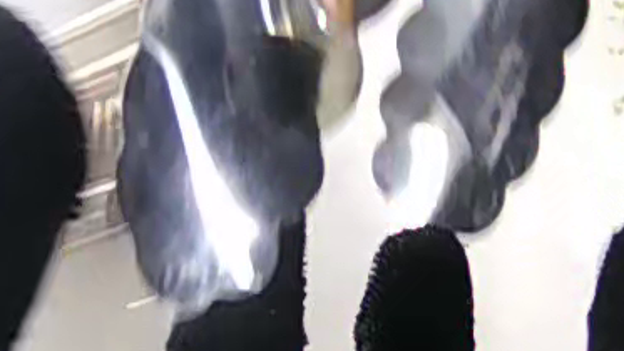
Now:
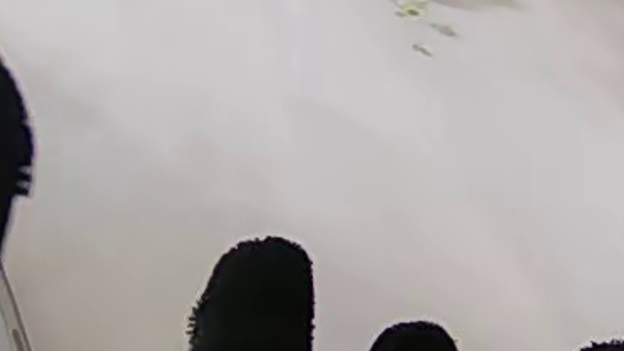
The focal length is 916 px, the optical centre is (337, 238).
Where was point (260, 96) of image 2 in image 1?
[516, 229]
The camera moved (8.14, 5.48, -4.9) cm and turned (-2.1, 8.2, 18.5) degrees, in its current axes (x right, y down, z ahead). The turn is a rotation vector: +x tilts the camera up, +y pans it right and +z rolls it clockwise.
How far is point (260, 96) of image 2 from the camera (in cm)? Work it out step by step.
Match in image 1: (516, 229)
Lens distortion: small
Corrected for the turn = (516, 229) rotated by (2.1, -8.2, -18.5) degrees = (368, 162)
Shift in x = 368 - 260 = 108 px
Pixels from centre = 368 - 337 = 31 px
Depth = (focal length × move right - pixels from centre × move ahead) / shift = (916 × 8.14 - 31 × (-4.9)) / 108 = (7456.24 - (-151.9)) / 108 = 7608.14 / 108 = 70.4 cm
